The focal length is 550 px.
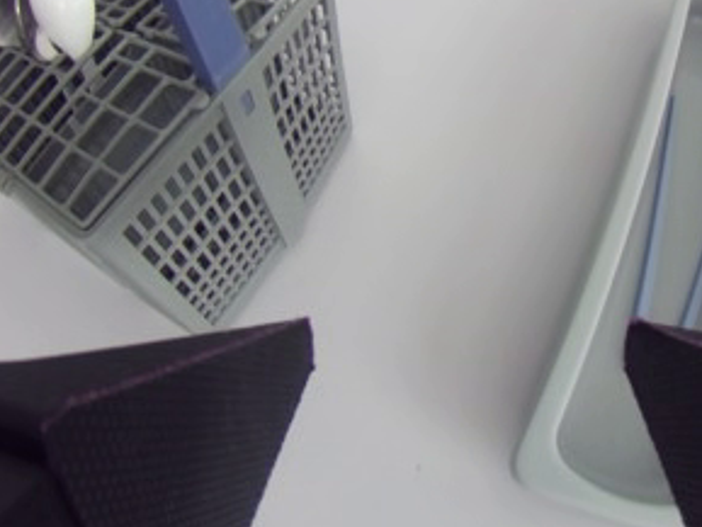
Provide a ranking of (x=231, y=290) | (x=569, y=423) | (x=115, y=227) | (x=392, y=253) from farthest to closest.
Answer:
1. (x=392, y=253)
2. (x=231, y=290)
3. (x=569, y=423)
4. (x=115, y=227)

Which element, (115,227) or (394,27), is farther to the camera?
(394,27)

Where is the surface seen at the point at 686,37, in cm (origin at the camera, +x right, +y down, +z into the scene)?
(23.0, -15.6, 31.0)

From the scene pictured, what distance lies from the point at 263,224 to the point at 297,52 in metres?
0.077

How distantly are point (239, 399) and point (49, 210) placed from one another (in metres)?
0.121

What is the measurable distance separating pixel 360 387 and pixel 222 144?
123 mm

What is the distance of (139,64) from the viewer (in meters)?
0.182

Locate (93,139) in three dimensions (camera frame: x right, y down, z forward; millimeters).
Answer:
(-92, -39, 176)

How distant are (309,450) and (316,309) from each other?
0.067 metres

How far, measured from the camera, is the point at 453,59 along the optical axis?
325 mm

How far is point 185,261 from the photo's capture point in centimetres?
20.8

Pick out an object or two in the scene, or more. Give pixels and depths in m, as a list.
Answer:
- drawer organizer (693, 268): 0.243 m

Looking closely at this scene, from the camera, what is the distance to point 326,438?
0.785ft

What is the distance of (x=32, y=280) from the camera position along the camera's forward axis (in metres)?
0.297

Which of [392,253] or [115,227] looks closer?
[115,227]

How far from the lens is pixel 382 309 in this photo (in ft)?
0.857

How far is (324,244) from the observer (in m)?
0.281

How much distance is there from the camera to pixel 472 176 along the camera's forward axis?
11.28 inches
